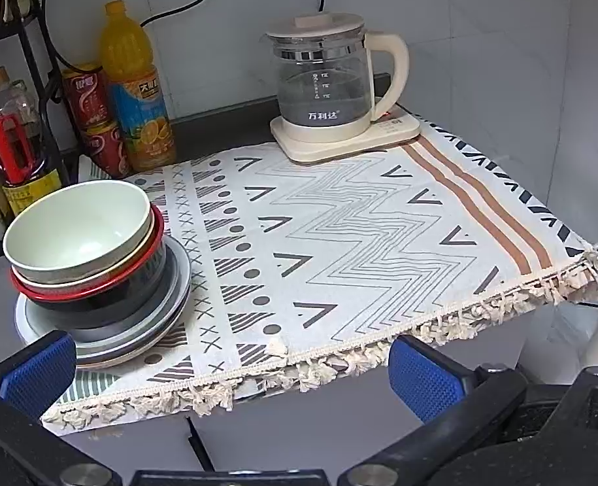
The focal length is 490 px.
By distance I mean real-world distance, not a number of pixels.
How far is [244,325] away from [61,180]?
32.0 cm

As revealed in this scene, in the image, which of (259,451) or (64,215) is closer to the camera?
(64,215)

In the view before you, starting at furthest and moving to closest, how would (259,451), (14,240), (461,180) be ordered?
(461,180) > (259,451) > (14,240)

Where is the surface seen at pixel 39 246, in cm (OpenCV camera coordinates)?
(-26.1, 0.5, 44.4)

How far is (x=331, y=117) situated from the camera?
67.6 centimetres

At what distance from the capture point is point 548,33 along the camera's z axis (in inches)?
37.54

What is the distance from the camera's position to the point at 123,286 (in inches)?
16.09

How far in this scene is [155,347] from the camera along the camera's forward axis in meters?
0.446

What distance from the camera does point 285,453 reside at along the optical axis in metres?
0.581

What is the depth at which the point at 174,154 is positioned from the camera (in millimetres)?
750

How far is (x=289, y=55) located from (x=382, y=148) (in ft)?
0.644

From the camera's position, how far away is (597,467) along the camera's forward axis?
0.056 meters

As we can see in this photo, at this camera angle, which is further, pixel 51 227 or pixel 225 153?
pixel 225 153

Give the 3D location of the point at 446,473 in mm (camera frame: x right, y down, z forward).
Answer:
(21, 31, 59)

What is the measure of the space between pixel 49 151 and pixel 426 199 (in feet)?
1.582

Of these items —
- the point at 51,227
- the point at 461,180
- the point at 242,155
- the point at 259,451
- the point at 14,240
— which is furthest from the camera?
the point at 242,155

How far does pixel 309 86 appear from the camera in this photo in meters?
0.653

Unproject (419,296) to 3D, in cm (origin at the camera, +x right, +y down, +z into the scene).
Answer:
(12.2, 5.4, 48.0)

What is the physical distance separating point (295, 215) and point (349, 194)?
8.0 cm

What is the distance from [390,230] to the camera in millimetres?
564

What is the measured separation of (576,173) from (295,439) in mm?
1009

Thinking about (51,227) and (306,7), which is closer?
(51,227)

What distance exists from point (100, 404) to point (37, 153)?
1.165 ft
